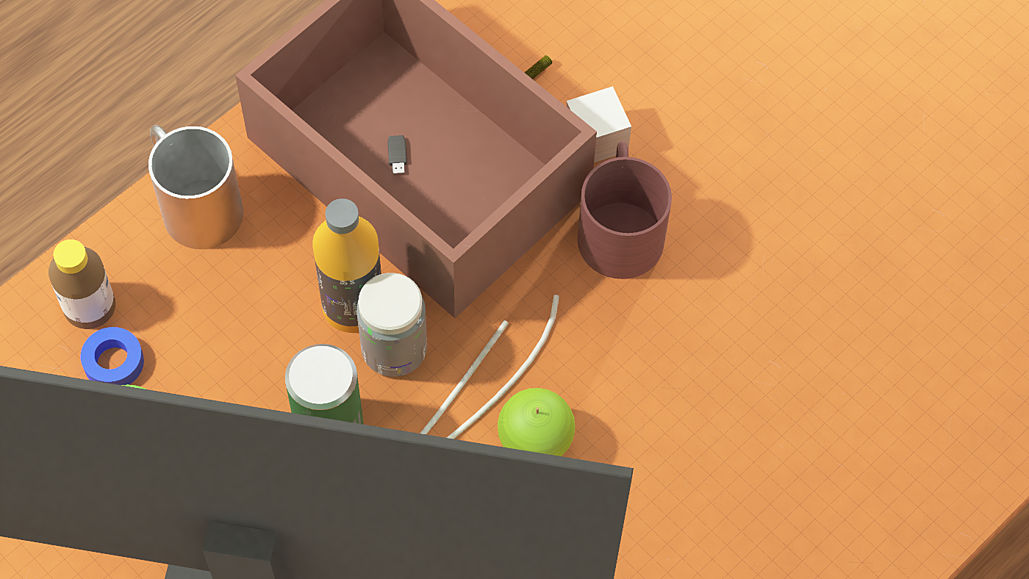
Operator: What is the depth value of the spot at (472, 566)?
Robot: 5.4 feet
Operator: Out of the bottle at (344, 262) and the spot at (328, 470), which one is the farther away?
Robot: The bottle at (344, 262)
Operator: what's the real distance the bottle at (344, 262) to the cube at (603, 120)
Robot: 1.1 feet
Operator: How far from the camera would you say the mug at (623, 209) is?
Robot: 6.9 feet
Operator: Where along the depth axis is the spot at (218, 173), counting from the camera?
Robot: 6.8 feet
